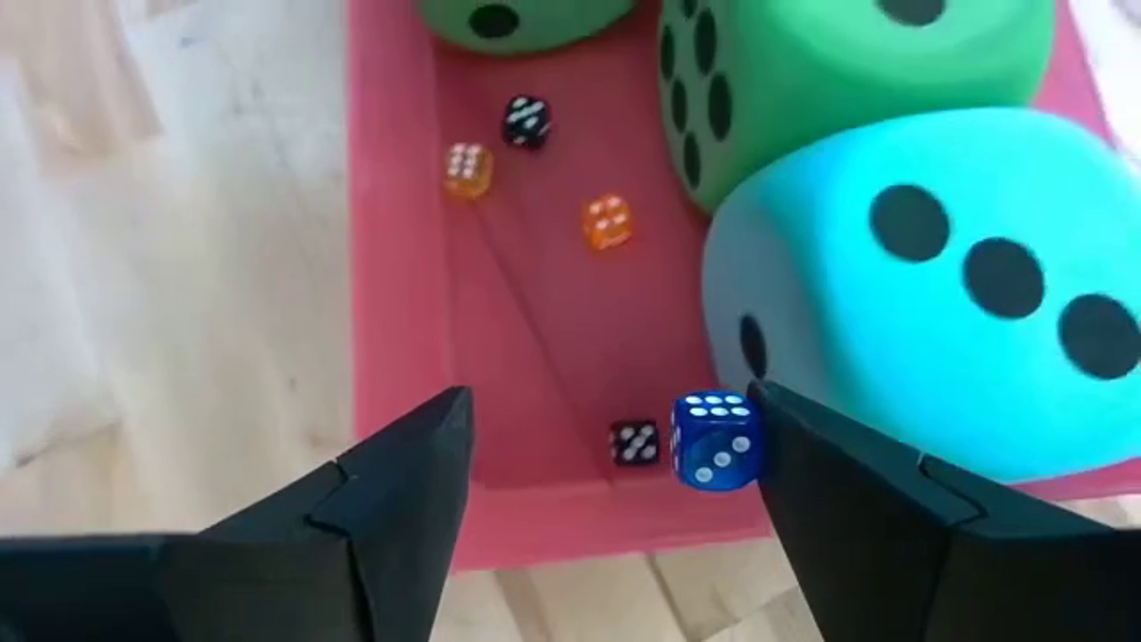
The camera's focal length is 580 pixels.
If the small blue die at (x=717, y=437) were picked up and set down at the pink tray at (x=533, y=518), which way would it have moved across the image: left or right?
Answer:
left
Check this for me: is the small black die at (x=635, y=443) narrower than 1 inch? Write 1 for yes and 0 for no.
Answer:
1
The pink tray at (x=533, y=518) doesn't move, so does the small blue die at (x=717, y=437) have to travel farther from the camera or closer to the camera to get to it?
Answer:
farther
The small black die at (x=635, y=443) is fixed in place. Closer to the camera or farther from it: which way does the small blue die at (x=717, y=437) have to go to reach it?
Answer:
farther
